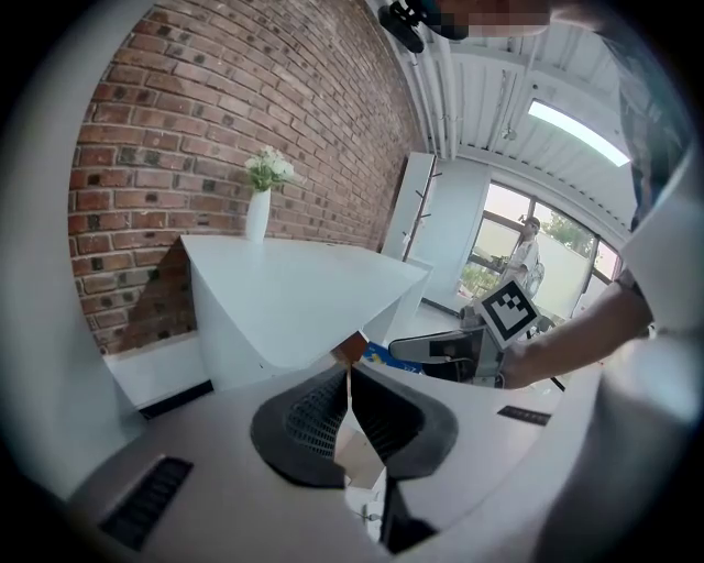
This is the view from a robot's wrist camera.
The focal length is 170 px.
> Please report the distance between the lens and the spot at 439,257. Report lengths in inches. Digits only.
106.5
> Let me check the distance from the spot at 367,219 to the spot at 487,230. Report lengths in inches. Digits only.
105.4
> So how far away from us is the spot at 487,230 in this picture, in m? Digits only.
2.518
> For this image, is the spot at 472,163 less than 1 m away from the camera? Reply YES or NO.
NO
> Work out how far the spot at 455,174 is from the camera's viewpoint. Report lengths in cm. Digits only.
233.9
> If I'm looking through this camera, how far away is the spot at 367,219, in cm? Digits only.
144.9
